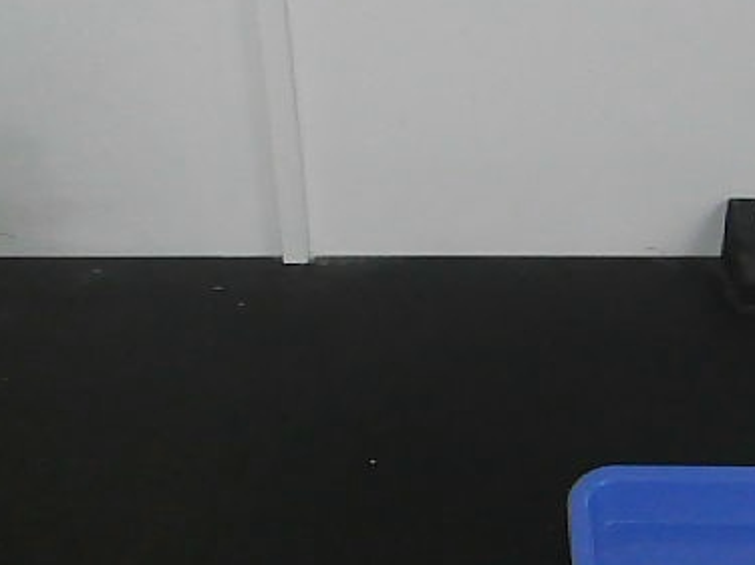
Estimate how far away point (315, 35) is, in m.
0.92
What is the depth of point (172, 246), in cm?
101.8
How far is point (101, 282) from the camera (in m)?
0.99
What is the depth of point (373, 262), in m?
1.01
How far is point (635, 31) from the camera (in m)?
0.92
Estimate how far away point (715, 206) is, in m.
0.99
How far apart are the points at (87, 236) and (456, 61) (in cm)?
43.1
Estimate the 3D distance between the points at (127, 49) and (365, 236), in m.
0.29
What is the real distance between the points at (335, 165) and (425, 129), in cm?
9.9
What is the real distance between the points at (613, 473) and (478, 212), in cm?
36.5
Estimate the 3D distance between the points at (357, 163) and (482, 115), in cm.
13.4
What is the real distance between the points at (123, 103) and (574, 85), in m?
0.44
